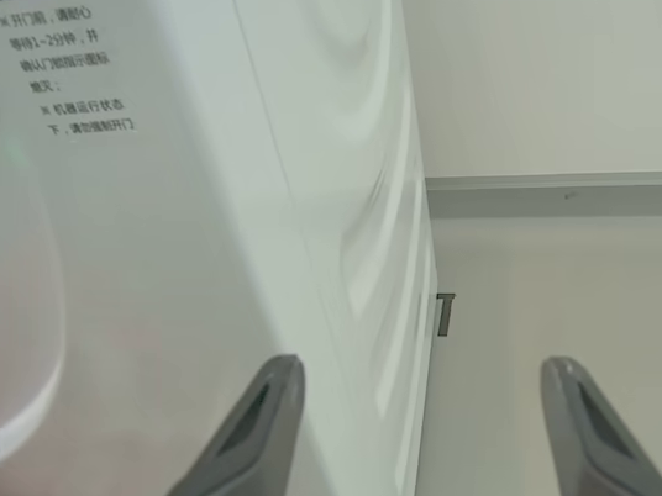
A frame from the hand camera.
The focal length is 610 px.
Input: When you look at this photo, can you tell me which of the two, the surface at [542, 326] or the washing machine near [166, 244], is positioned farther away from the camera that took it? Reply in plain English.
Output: Measured from the camera, the farther of the surface at [542, 326] and the washing machine near [166, 244] is the surface at [542, 326].
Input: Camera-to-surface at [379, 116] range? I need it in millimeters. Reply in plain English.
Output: The range from the camera to the surface at [379, 116] is 420 mm.
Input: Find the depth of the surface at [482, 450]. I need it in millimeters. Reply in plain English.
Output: The estimated depth of the surface at [482, 450] from the camera is 537 mm.
